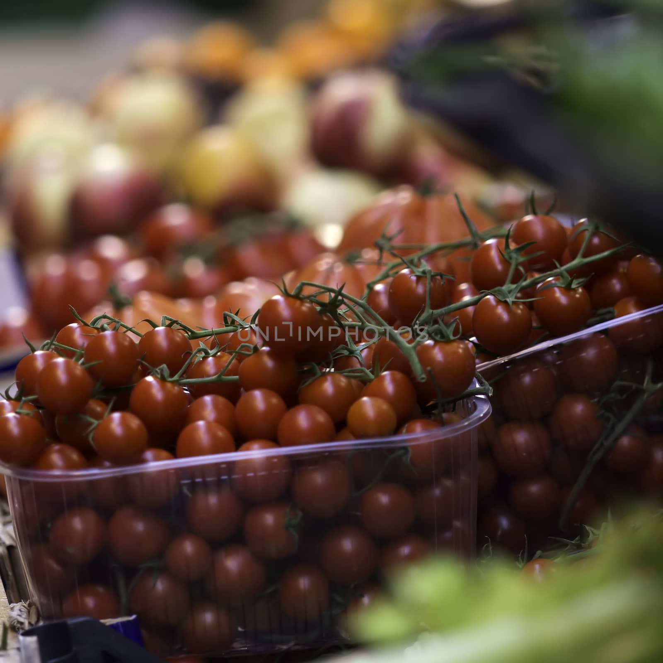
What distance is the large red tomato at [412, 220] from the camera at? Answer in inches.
I'd estimate 29 in.
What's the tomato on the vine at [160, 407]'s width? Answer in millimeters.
Around 29 mm across.
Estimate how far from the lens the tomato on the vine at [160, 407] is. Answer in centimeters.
52 cm from the camera.
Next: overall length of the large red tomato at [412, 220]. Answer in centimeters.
Somewhere around 9 cm.
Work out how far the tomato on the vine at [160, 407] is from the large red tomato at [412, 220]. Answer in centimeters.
Looks like 27 cm.
